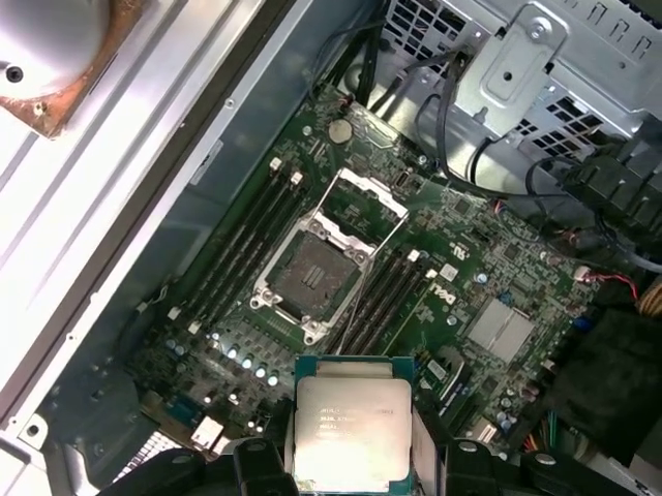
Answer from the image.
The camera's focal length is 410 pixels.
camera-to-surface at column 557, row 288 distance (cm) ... 36
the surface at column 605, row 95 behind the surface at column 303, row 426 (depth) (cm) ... 12
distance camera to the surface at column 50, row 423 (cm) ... 21
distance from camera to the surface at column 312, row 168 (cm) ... 35
